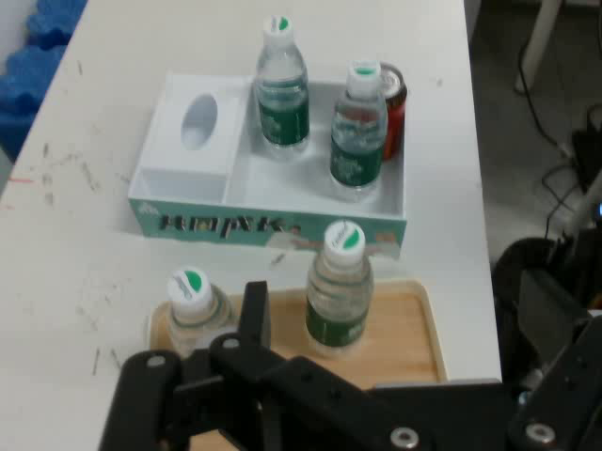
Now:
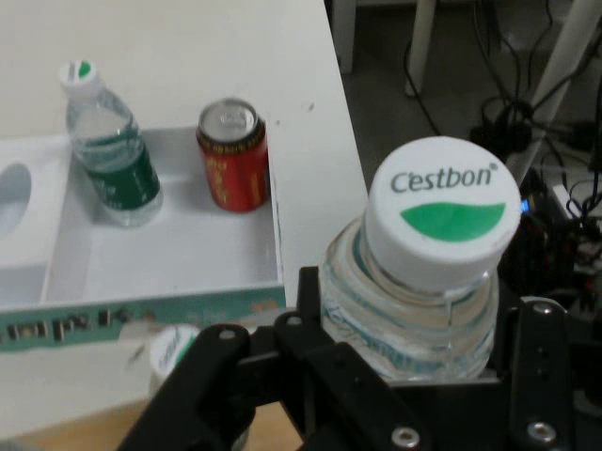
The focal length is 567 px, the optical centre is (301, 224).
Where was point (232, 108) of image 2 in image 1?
[383, 71]
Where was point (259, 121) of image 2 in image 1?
[403, 86]
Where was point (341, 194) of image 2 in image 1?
[458, 160]
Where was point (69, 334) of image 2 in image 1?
[232, 233]
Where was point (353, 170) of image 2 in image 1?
[471, 141]
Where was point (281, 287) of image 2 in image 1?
[404, 222]
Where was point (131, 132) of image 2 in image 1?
[301, 82]
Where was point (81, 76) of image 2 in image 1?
[281, 29]
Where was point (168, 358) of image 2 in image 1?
[340, 239]
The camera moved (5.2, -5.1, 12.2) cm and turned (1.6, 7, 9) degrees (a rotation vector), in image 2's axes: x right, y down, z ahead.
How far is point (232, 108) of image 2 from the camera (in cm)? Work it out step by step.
In image 1: (383, 71)
Lens distortion: small
Without the rotation = (383, 71) rotated by (-1.6, -7, -9) degrees = (290, 84)
Shift in x = 290 - 232 = 58 px
Pixels from centre = 290 - 301 = -11 px
Depth = (focal length * move right - pixels from centre * move ahead) / shift = (567 * 5.2 - (-11) * 12.2) / 58 = (2948.4 - (-134.2)) / 58 = 3082.6 / 58 = 53.1 cm
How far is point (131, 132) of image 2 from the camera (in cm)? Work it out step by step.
In image 1: (301, 82)
Lens distortion: small
Without the rotation = (301, 82) rotated by (-1.6, -7, -9) degrees = (211, 105)
Shift in x = 211 - 131 = 80 px
Pixels from centre = 211 - 301 = -90 px
Depth = (focal length * move right - pixels from centre * move ahead) / shift = (567 * 5.2 - (-90) * 12.2) / 80 = (2948.4 - (-1098)) / 80 = 4046.4 / 80 = 50.6 cm
